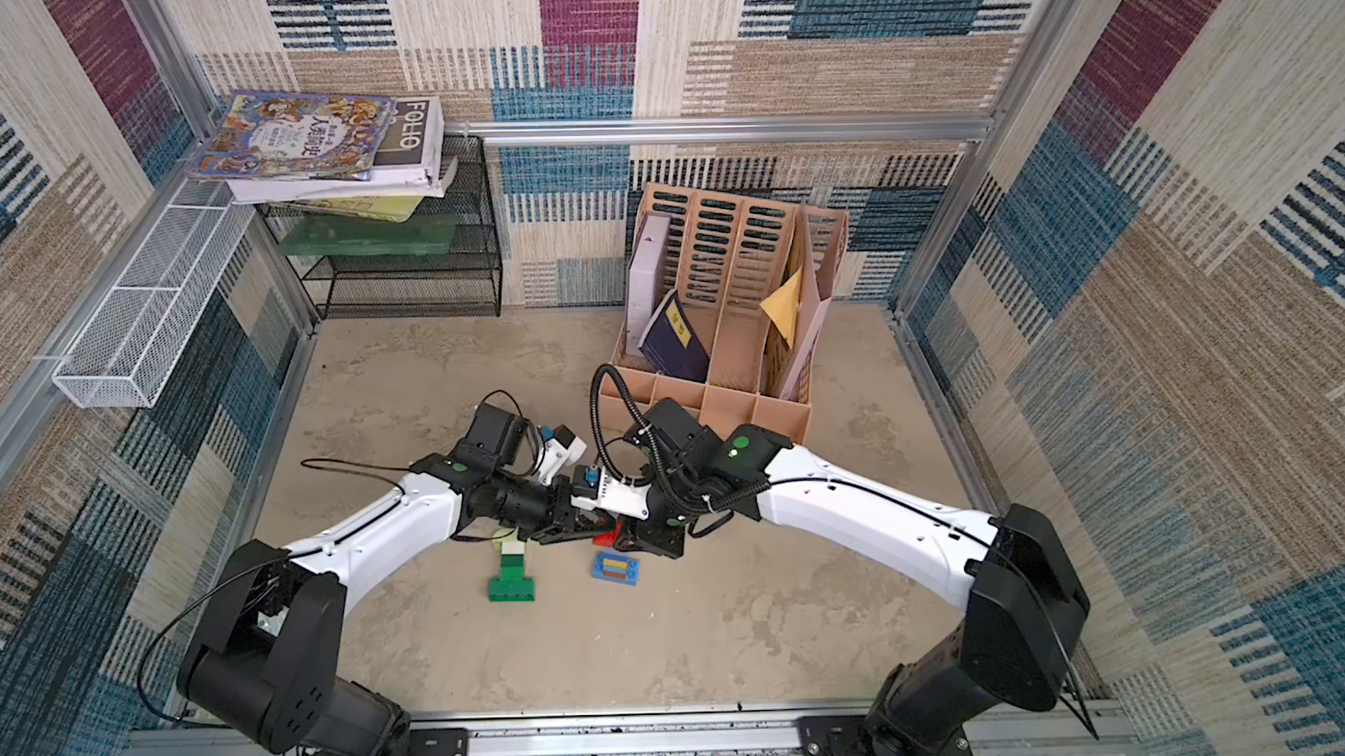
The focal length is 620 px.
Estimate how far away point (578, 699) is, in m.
0.799
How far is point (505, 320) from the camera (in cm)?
122.8
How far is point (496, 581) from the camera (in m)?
0.867
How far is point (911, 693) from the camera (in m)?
0.599
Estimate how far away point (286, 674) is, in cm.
43.2
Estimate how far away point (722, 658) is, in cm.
82.7
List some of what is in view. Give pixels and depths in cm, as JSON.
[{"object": "long green lego brick", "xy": [500, 590], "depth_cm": 86.5}, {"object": "yellow envelope", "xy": [782, 307], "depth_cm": 87.9}, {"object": "black wire shelf rack", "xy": [356, 263], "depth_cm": 116.9}, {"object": "white book in organizer", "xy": [649, 266], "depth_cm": 99.7}, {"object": "dark purple book", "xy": [671, 343], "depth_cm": 104.3}]
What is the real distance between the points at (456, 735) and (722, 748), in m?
0.329
